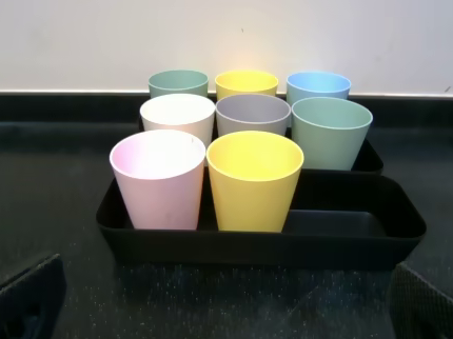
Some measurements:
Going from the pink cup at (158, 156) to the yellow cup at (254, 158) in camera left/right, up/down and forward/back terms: 3.4 inches right, 0.1 inches down and 0.1 inches forward.
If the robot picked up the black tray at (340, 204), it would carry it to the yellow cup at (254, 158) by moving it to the left in the frame.
